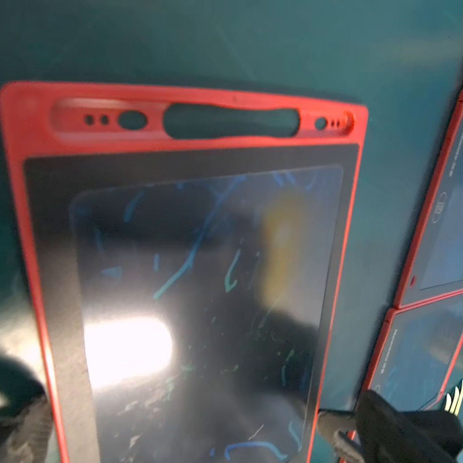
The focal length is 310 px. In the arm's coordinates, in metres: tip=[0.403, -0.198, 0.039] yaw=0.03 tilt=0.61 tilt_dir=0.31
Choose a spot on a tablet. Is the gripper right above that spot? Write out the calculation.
Tablet: pixel (183, 240)
Going straight down, the gripper lands at: (170, 348)
Error right in the image: about 0.006 m
Error up in the image: about 0.039 m
Image right, in the arm's axes = (cos(yaw), sin(yaw)) = (cos(0.03), sin(0.03)) = (1.000, 0.030)
Image up, in the arm's axes = (-sin(yaw), cos(yaw)) = (-0.030, 1.000)
Move = error right * image right + error up * image up = 0.006 * (1.000, 0.030) + 0.039 * (-0.030, 1.000) = (0.005, 0.039) m
Target = tip + move = (0.403, -0.198) + (0.005, 0.039) = (0.408, -0.159) m
Distance to move = sqrt(0.005^2 + 0.039^2) = 0.039 m
Lined up (within 0.02 m)? 0.039 >= 0.02, so no
